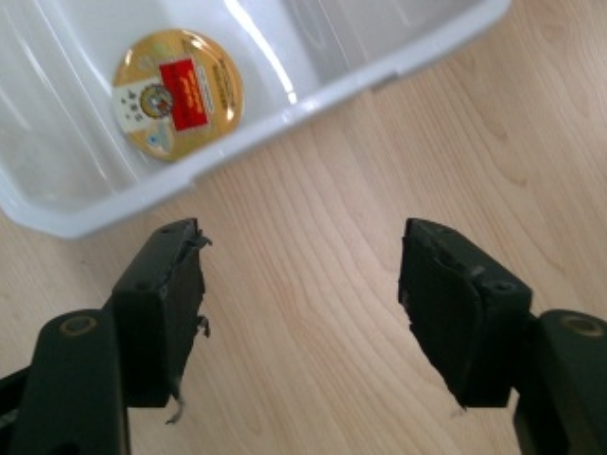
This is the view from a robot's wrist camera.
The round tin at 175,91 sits twenty-one centimetres from the camera.
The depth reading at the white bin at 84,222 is twenty-three centimetres.
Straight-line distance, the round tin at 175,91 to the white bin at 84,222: nine centimetres.
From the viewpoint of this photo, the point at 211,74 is twenty-two centimetres away.
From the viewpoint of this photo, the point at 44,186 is twenty-three centimetres away.
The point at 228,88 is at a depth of twenty-two centimetres.
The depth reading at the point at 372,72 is twenty-five centimetres.
